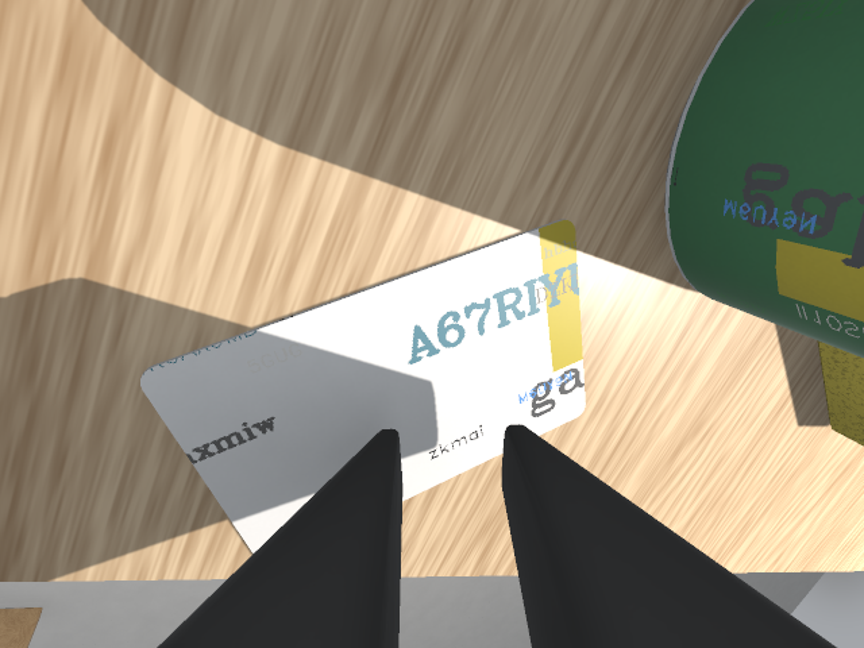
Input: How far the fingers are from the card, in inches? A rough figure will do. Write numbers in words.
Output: One inch.
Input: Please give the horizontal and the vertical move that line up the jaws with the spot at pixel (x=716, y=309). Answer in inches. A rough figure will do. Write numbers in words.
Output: Three inches right, one inch up.
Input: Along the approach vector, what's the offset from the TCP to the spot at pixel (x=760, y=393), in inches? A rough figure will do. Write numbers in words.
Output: Two inches.
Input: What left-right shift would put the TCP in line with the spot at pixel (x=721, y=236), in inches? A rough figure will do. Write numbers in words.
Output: Two inches right.
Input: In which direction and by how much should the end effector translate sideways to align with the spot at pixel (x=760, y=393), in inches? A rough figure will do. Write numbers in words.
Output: Four inches right.
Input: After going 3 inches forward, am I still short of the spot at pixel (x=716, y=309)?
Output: Nope.
